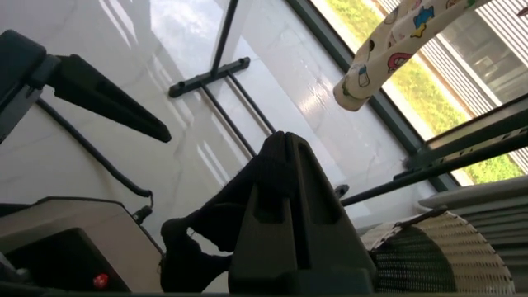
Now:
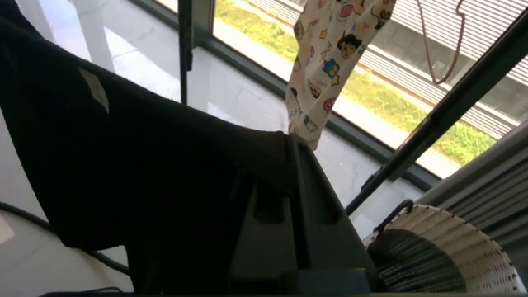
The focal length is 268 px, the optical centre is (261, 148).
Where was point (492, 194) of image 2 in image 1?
[515, 217]
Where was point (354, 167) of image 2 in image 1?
[377, 145]
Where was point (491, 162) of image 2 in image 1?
out of view
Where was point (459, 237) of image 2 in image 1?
[467, 250]
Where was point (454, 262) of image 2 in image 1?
[452, 271]
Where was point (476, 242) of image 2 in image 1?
[486, 261]
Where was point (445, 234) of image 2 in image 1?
[456, 245]
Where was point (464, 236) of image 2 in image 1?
[476, 252]
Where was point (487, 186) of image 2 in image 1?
[513, 208]
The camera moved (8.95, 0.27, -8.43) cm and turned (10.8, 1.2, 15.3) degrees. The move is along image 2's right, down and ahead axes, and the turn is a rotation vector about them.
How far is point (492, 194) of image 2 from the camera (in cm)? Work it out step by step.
Same point in image 1: (515, 217)
Lens distortion: small
Without the rotation = (515, 217) rotated by (-10.8, -1.2, -15.3) degrees = (531, 199)
Disparity in x = 531 − 492 = 39 px
Pixels from centre = 531 − 261 = 270 px
Depth = (focal length × move right − pixels from centre × move ahead) ÷ disparity = (268 × 8.95 − 270 × (-8.43)) ÷ 39 = (2398.6 − (-2276.1)) ÷ 39 = 4674.7 ÷ 39 = 119.9 cm
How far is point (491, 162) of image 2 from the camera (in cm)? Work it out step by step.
Same point in image 1: out of view, so can't triangulate
Depth ≈ 119.1 cm
